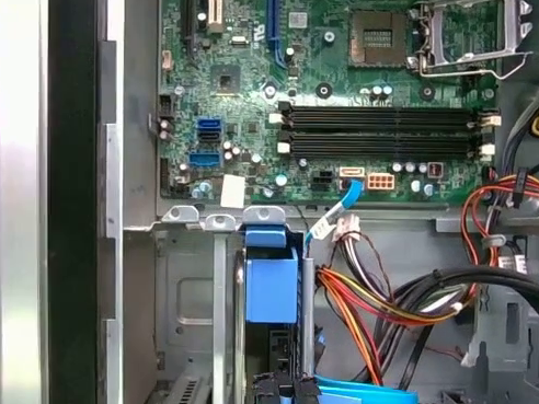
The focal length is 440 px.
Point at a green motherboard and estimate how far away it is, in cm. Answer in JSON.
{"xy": [290, 92], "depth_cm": 31.0}
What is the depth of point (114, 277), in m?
0.170
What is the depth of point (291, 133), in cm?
30.6
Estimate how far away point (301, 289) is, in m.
0.188
